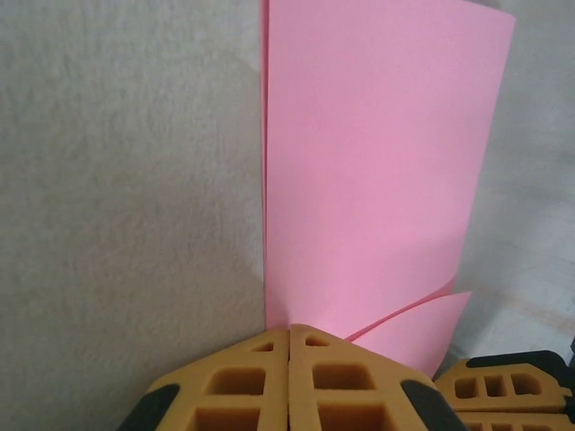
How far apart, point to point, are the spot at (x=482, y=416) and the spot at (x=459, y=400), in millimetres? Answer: 10
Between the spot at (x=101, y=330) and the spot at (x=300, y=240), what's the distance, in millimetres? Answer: 46
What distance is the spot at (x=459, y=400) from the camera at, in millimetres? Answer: 155
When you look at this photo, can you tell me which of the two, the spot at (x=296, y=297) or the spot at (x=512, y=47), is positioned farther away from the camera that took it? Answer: spot at (x=512, y=47)
